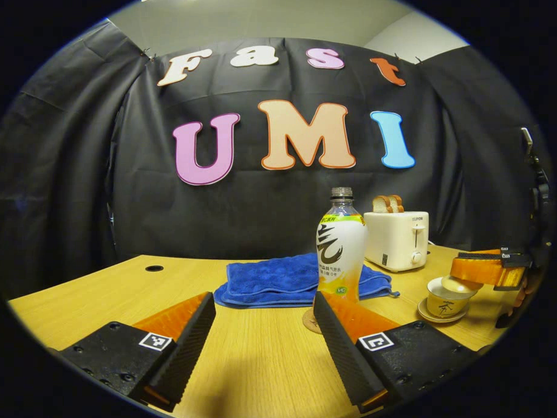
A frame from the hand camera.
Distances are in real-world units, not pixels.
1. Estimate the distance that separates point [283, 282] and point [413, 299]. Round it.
Approx. 10 inches.
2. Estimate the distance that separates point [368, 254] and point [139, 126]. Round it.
Approx. 44 inches.
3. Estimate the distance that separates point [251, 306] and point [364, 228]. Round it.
Approx. 9 inches.
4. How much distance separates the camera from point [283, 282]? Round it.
Approx. 14 inches.
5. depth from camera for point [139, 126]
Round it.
Approx. 26 inches.
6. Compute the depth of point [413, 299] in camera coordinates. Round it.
Approx. 10 inches.
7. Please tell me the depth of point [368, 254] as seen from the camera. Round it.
Approx. 22 inches.
